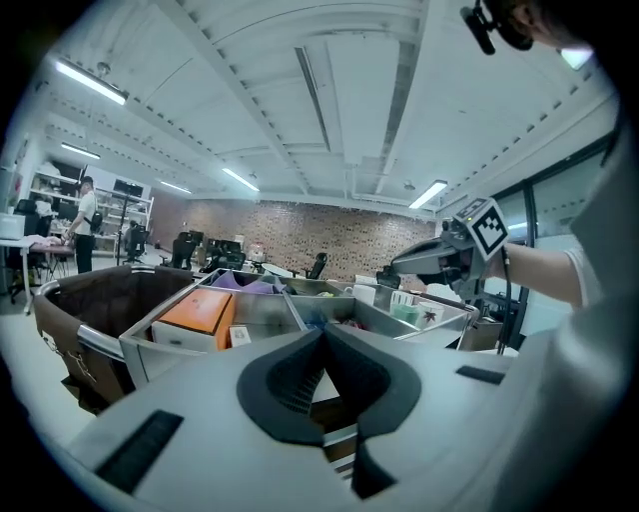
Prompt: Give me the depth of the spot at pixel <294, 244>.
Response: Around 3722 mm.

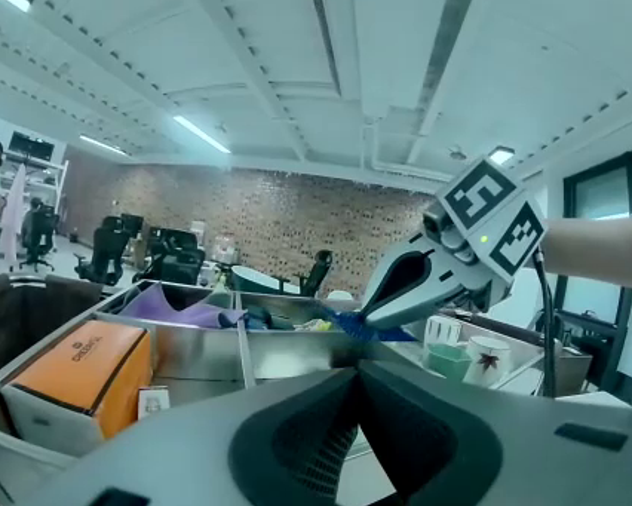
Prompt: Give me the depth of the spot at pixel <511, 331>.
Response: Around 546 mm.

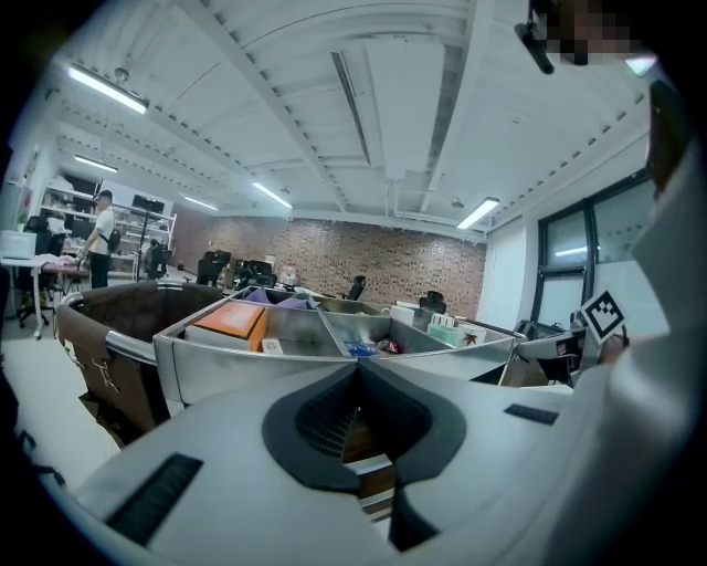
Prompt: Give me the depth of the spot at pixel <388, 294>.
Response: Around 3556 mm.

